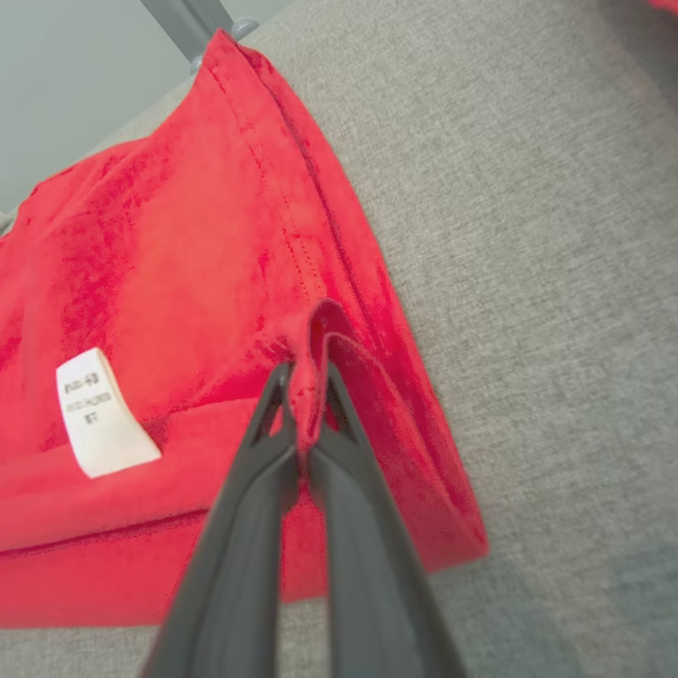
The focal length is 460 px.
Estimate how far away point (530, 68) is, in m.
0.148
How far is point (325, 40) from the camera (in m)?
0.220
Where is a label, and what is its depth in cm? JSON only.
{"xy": [112, 443], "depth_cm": 11.9}
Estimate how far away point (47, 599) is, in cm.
14.3
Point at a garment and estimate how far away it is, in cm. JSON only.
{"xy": [187, 260], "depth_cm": 16.9}
